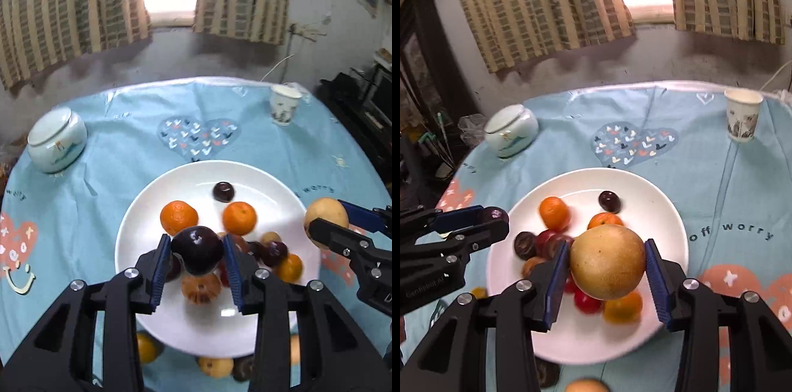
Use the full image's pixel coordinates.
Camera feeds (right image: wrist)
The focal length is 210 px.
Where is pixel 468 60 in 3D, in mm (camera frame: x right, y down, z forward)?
(-920, -939, 1046)

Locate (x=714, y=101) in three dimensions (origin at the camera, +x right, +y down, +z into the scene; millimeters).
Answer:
(262, -210, 379)

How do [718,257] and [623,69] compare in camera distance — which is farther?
[623,69]

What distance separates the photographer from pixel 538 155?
427 millimetres

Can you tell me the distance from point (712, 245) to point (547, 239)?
7.60 inches

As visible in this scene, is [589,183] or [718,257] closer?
[718,257]

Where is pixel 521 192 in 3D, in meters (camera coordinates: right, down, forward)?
(-0.138, -0.006, 0.370)

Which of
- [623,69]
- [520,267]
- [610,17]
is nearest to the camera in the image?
[520,267]

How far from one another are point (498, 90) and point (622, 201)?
1380 millimetres

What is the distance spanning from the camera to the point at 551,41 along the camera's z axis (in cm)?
75.9

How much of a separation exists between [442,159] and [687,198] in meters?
2.76

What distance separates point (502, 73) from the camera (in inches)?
43.16

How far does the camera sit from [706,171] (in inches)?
11.31

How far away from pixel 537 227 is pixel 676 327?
0.27 metres

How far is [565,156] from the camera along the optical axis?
1.321 ft

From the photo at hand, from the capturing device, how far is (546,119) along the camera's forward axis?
512 mm

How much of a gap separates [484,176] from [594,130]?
278 mm

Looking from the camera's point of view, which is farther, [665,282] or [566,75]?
[566,75]

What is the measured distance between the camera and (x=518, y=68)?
1.04m

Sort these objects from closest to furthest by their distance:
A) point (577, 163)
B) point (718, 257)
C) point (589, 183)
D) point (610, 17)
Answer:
1. point (718, 257)
2. point (589, 183)
3. point (577, 163)
4. point (610, 17)

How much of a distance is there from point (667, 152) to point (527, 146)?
31.6 cm

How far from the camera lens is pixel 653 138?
366mm

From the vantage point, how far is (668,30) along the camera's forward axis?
2.169 feet
